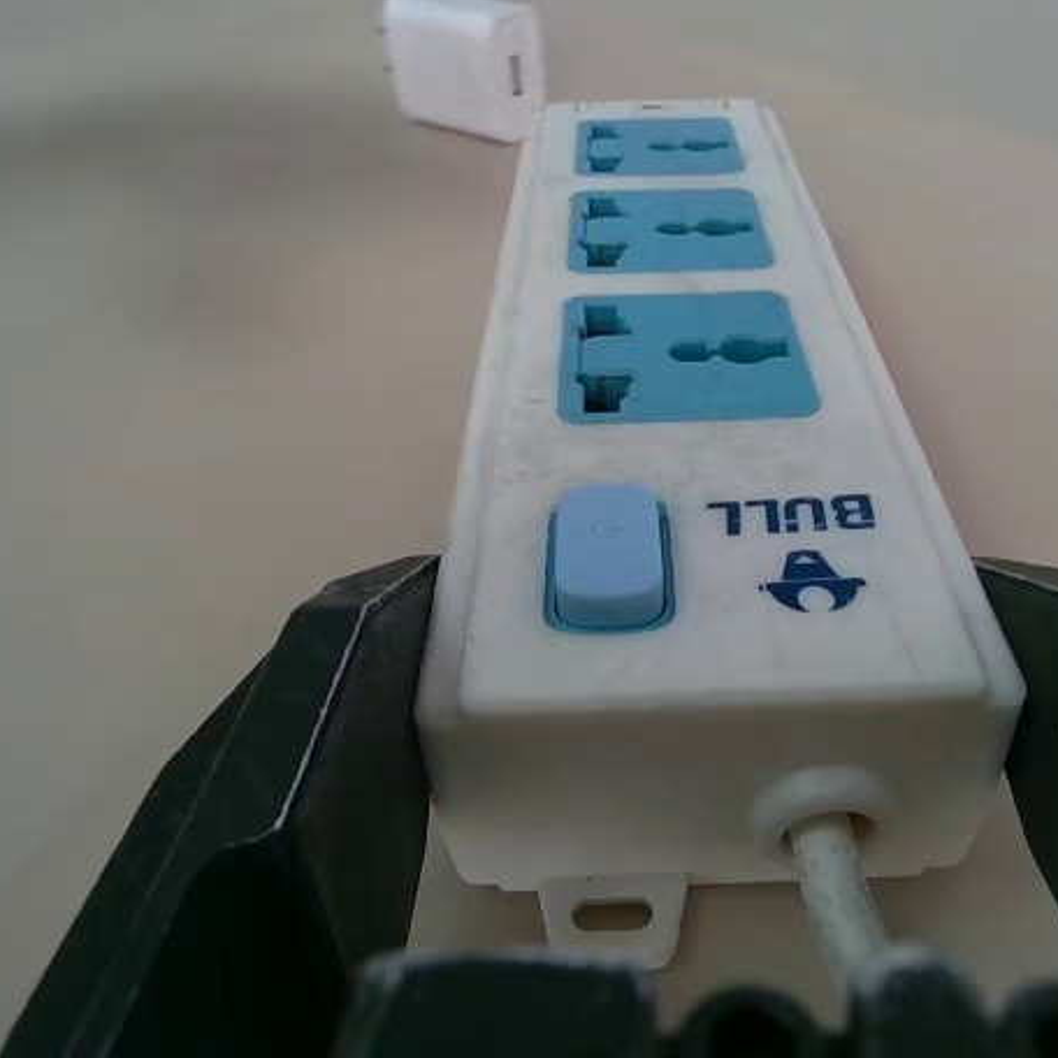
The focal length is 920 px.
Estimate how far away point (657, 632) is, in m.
0.08
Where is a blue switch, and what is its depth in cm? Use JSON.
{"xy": [604, 558], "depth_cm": 8.4}
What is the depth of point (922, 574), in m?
0.09
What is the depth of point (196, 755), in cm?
6.3
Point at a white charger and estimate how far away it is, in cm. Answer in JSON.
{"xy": [455, 61], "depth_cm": 25.2}
